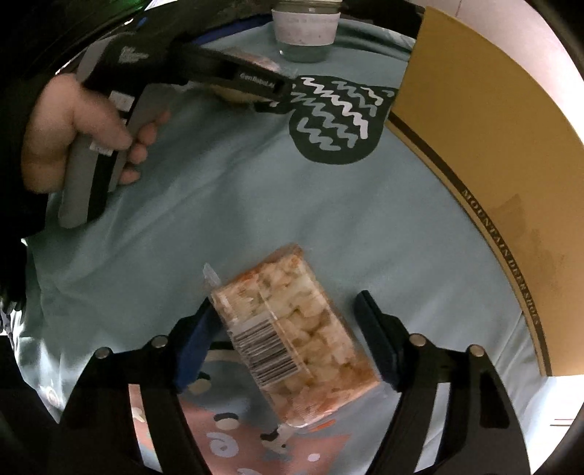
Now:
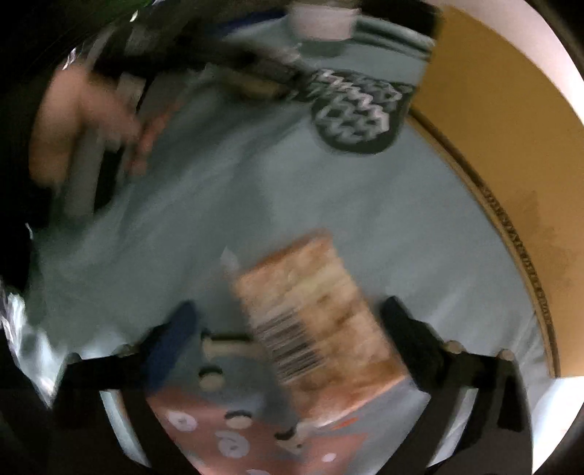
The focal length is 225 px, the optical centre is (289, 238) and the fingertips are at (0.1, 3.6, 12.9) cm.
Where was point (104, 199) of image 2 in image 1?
[98, 210]
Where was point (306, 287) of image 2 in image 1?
[279, 299]
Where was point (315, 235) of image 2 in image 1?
[288, 250]
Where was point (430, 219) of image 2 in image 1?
[411, 225]
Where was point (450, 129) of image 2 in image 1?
[431, 134]
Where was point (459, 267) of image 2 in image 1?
[443, 270]
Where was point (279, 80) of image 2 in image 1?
[260, 90]
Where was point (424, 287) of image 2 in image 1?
[407, 291]
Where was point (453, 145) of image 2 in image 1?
[434, 151]
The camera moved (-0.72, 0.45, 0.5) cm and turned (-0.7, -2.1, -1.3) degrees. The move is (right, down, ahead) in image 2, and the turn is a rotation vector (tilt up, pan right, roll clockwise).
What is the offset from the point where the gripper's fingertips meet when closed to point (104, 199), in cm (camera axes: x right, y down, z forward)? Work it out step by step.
Match in image 1: (98, 210)
Lens distortion: too large to triangulate
Depth by eye ≈ 11.2 cm
Right of the camera ≈ -12.4 cm
Down from the camera ≈ -2.7 cm
Offset = (right, down, depth) - fingertips = (-12.4, -2.7, 11.2) - (0.1, 3.6, 12.9) = (-12.5, -6.3, -1.7) cm
Is that point where the fingertips would close? no
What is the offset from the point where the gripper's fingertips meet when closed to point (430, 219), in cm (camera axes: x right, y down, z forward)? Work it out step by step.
Match in image 1: (411, 225)
Lens distortion: too large to triangulate
Depth by eye ≈ 12.6 cm
Right of the camera ≈ 9.3 cm
Down from the camera ≈ -1.3 cm
Offset = (right, down, depth) - fingertips = (9.3, -1.3, 12.6) - (0.1, 3.6, 12.9) = (9.2, -4.9, -0.3) cm
Is that point where the fingertips would close? no
